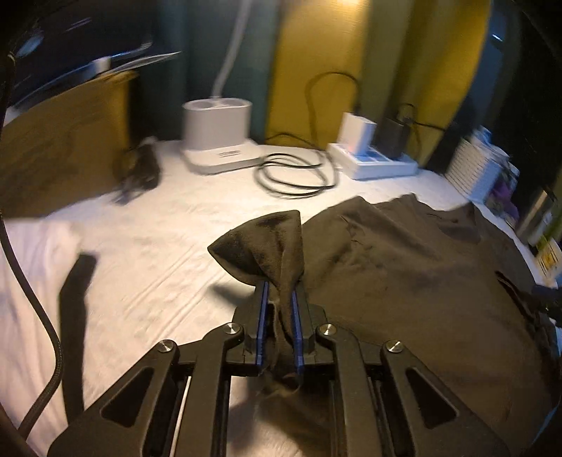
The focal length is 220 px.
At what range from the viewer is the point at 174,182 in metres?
0.219

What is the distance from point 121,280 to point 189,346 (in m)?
0.102

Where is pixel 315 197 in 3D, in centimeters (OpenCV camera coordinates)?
(4.1, -4.0, 24.2)

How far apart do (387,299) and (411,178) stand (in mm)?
306

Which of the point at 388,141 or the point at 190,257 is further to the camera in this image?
the point at 388,141

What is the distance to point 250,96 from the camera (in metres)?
0.266

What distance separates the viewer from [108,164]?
6.57 inches

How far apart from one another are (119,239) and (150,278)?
55 millimetres

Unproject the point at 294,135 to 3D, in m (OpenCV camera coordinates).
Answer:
(0.024, -0.160, 0.334)

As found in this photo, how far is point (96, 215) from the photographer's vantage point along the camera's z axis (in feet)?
0.533

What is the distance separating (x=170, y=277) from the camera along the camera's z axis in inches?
5.56

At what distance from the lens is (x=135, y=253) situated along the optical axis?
147 millimetres

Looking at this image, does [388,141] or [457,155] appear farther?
[457,155]

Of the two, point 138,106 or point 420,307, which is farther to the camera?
point 138,106

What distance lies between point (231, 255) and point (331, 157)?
0.836 ft

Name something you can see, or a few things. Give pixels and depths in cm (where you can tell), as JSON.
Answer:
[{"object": "shirt", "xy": [422, 267], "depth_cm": 16.7}, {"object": "cardboard box", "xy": [63, 141]}]

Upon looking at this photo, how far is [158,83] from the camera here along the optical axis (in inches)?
8.20

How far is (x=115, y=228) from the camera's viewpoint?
0.158 m
